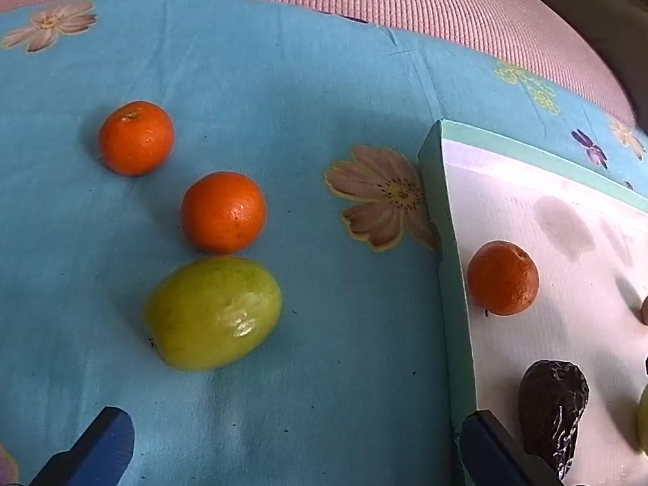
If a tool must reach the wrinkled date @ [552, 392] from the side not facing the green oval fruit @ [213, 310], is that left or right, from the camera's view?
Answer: right
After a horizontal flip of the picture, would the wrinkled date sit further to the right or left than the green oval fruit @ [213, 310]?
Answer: left
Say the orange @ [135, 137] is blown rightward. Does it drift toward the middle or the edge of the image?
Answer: the middle
